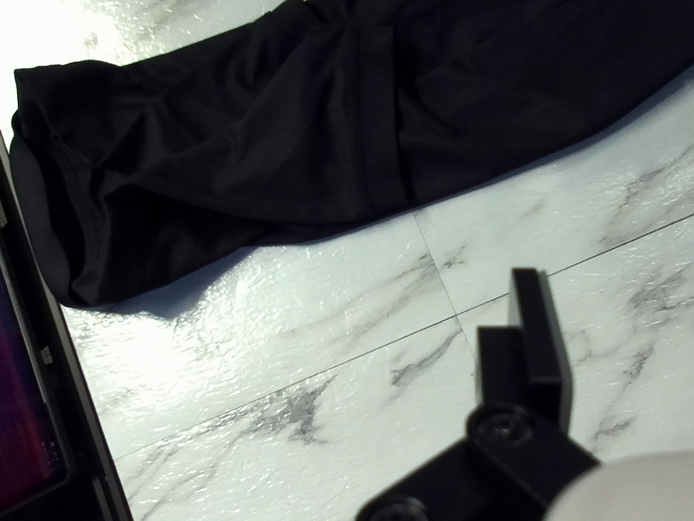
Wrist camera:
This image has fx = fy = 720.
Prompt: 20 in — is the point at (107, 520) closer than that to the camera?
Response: No.

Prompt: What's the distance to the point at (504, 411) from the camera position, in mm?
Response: ~106 mm.

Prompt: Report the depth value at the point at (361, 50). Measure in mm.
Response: ~605 mm.

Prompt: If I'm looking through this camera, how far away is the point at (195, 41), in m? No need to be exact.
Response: ~0.66 m.

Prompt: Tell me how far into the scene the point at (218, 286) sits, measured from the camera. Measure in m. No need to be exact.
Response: ~0.62 m.

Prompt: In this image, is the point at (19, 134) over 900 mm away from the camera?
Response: No.

